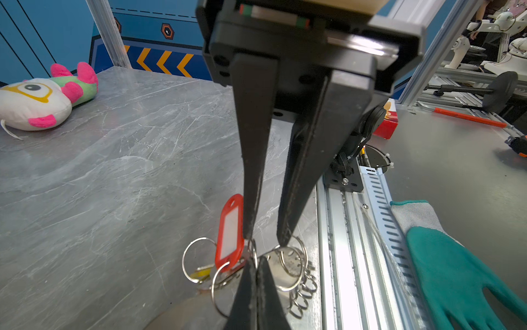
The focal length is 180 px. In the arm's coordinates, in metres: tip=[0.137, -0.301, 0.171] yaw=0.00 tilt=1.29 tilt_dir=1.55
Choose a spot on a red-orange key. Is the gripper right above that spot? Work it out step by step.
Red-orange key: pixel (229, 249)
Spot straight below the gripper: (246, 326)
Gap right in the picture ≈ -0.014 m
Gap up in the picture ≈ 0.009 m
Picture right, in the arm's axes = (cos(yaw), sin(yaw)) = (cos(0.00), sin(0.00)) = (1.000, 0.000)
Picture up, in the arm's axes = (-sin(yaw), cos(yaw)) = (0.000, 1.000)
Move = gap right × picture right + gap up × picture up = -0.014 × (1.000, 0.000) + 0.009 × (0.000, 1.000) = (-0.014, 0.009) m
New position = tip + move = (0.137, -0.301) + (-0.014, 0.009) = (0.123, -0.292) m
Length of the move = √((-0.014)² + 0.009²) = 0.017 m
Lined up (within 0.02 m)? 0.017 < 0.02, so yes
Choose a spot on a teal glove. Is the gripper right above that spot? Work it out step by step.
Teal glove: pixel (454, 276)
Spot straight below the gripper: (246, 326)
Gap right in the picture ≈ 0.262 m
Gap up in the picture ≈ 0.043 m
Picture right, in the arm's axes = (cos(yaw), sin(yaw)) = (cos(0.00), sin(0.00)) = (1.000, 0.000)
Picture up, in the arm's axes = (-sin(yaw), cos(yaw)) = (0.000, 1.000)
Move = gap right × picture right + gap up × picture up = 0.262 × (1.000, 0.000) + 0.043 × (0.000, 1.000) = (0.262, 0.043) m
New position = tip + move = (0.137, -0.301) + (0.262, 0.043) = (0.399, -0.258) m
Length of the move = √(0.262² + 0.043²) = 0.266 m
Lined up (within 0.02 m)? 0.266 ≥ 0.02, so no
